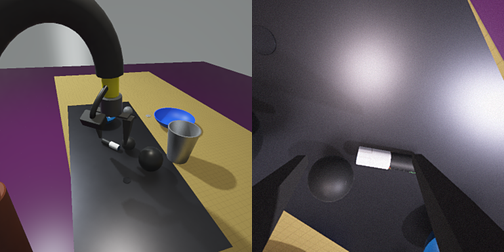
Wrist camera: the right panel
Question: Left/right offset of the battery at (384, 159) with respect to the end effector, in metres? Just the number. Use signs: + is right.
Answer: +0.020

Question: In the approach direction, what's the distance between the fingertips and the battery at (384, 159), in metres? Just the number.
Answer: 0.036

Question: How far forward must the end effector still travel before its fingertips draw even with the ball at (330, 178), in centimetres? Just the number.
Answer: 1.5

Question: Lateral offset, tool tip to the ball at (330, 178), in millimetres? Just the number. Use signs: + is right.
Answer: -29

